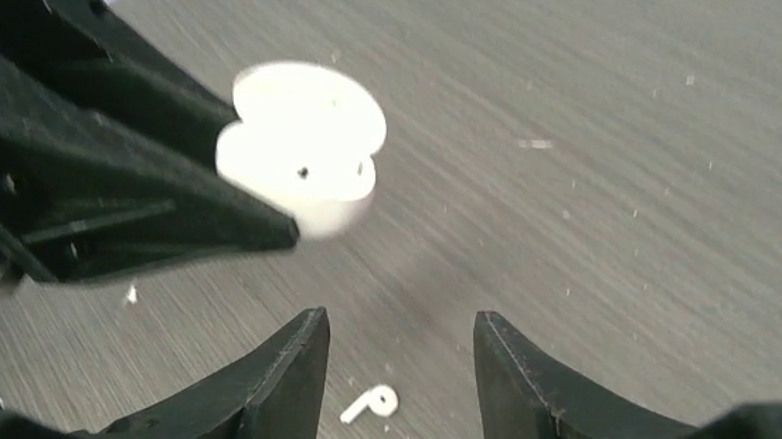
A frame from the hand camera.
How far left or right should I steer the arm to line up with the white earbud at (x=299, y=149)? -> The left-right offset of the white earbud at (x=299, y=149) with respect to the end effector is 3.0 centimetres to the left.
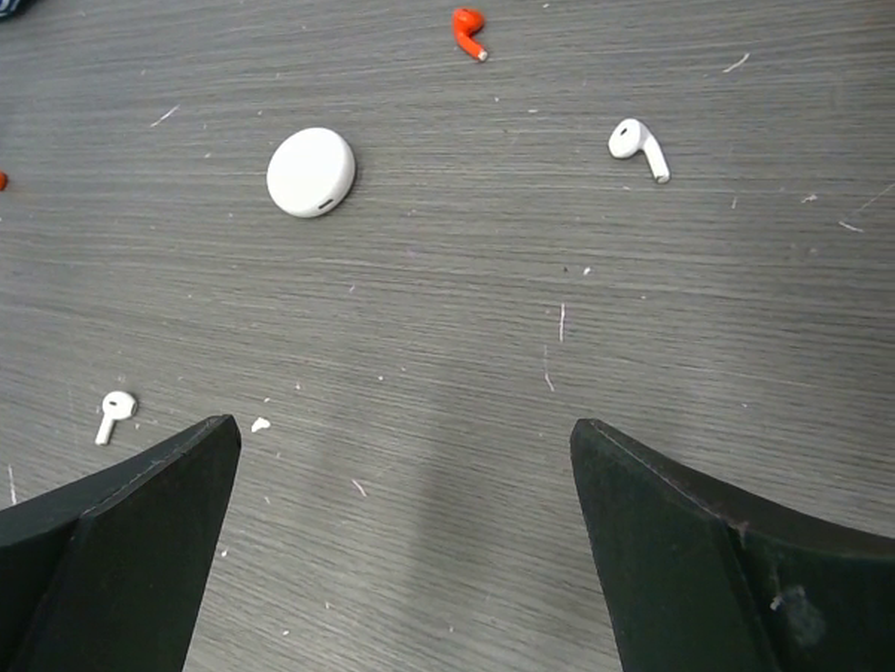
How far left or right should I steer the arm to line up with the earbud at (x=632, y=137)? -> The left-right offset of the earbud at (x=632, y=137) with respect to the end effector is 9.7 centimetres to the right.
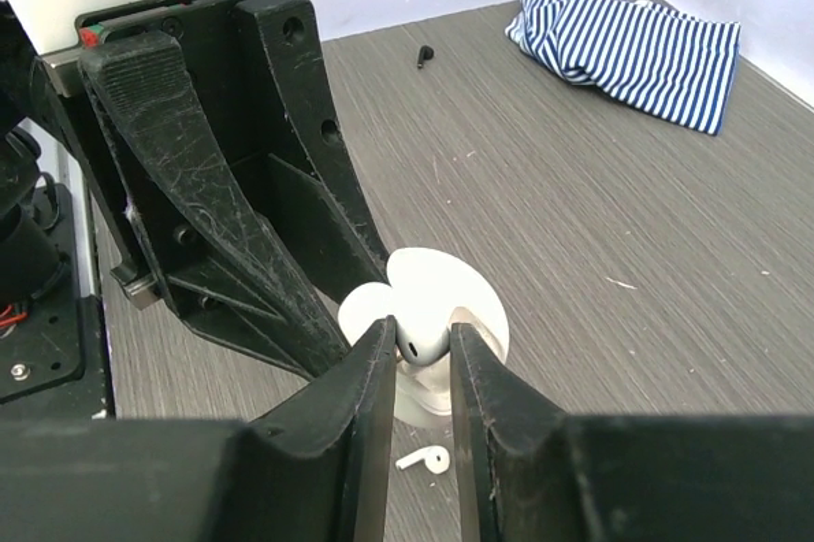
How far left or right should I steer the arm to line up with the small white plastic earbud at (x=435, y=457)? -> The left-right offset of the small white plastic earbud at (x=435, y=457) with respect to the end effector is 0.5 centimetres to the right.
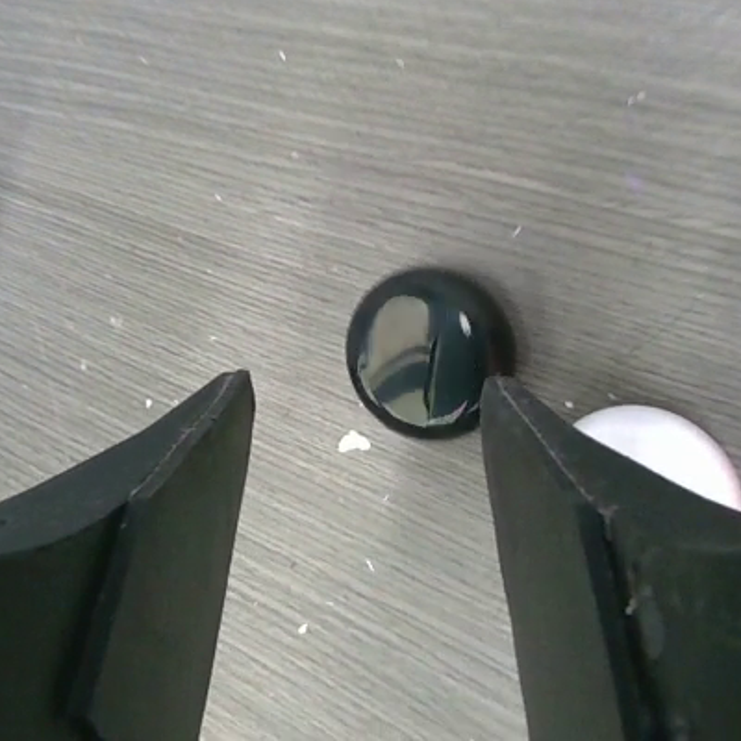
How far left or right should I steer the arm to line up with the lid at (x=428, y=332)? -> The left-right offset of the lid at (x=428, y=332) with respect to the end effector is 1.6 centimetres to the right.
